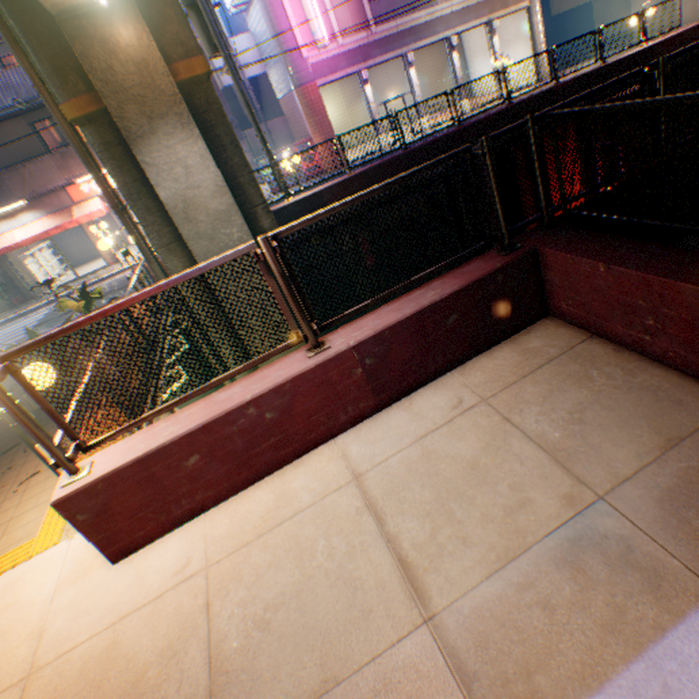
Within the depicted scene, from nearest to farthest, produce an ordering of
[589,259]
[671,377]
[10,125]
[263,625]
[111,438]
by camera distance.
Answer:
1. [263,625]
2. [671,377]
3. [589,259]
4. [111,438]
5. [10,125]

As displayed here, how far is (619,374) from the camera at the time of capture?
3.97m

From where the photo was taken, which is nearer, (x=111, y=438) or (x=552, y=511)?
(x=552, y=511)

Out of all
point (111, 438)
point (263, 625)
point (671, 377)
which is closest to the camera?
point (263, 625)

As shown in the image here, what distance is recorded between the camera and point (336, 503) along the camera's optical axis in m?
4.08

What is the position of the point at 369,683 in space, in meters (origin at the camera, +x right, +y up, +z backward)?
(0.14, -2.05, -2.80)

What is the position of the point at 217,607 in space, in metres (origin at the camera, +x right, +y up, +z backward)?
(-1.03, -2.05, -3.70)

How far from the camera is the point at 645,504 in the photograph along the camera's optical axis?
9.65 ft

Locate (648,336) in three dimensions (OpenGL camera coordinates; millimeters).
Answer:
(2807, 122, -3845)

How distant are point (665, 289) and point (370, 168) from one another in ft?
41.1

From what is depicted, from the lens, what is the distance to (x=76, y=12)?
28.5 feet

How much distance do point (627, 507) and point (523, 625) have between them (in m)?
1.10

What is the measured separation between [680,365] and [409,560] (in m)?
2.90

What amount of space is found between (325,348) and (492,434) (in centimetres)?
185

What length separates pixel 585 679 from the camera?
2.36 m

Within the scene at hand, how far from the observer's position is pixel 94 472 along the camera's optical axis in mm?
4294

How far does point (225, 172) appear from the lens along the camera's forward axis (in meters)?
10.9

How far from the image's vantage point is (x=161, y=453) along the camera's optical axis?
168 inches

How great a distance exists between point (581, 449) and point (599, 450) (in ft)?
0.43

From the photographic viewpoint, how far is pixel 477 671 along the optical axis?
2605mm

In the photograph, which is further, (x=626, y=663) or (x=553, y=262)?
(x=553, y=262)

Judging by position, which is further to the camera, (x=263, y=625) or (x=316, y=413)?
(x=316, y=413)

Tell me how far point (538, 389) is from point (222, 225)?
9158mm
